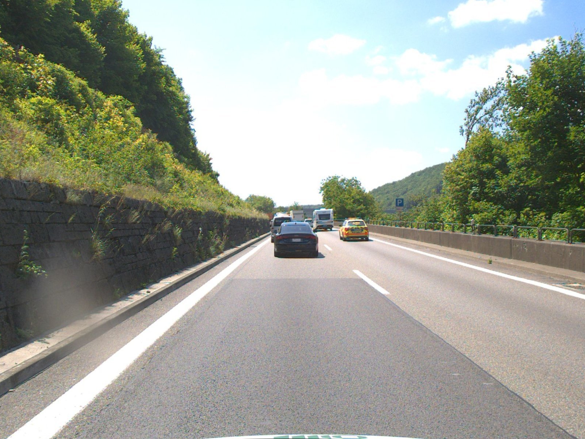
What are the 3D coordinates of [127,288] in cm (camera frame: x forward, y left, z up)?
(1110, 311, -124)

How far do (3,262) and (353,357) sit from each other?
4.15 metres

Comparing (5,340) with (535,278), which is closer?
(5,340)

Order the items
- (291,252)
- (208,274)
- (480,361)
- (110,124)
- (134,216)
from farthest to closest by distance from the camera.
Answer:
1. (110,124)
2. (291,252)
3. (208,274)
4. (134,216)
5. (480,361)

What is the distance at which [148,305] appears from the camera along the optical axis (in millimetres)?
10554

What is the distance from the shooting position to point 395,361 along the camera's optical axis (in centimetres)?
649

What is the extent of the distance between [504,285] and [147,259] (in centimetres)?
840

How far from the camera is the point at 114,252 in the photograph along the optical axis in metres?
11.2

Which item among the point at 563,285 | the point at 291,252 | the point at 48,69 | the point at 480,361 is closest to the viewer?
the point at 480,361

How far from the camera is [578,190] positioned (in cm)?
2316

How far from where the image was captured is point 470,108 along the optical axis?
168ft

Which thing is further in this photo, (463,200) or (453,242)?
(463,200)

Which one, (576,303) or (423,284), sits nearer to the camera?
(576,303)

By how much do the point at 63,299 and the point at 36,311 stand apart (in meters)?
0.87

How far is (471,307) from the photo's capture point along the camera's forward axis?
34.4 ft

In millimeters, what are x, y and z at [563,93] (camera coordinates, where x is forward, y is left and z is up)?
(23796, -10923, 4847)

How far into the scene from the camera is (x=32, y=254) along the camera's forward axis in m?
7.60

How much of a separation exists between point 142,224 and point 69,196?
14.9 ft

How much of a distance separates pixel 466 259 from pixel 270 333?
54.0 ft

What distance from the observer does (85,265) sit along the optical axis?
931 cm

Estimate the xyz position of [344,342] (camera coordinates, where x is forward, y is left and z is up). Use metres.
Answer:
(7.34, -0.65, -1.46)

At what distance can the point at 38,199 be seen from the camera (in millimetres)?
8355

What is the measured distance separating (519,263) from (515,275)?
2.57 m
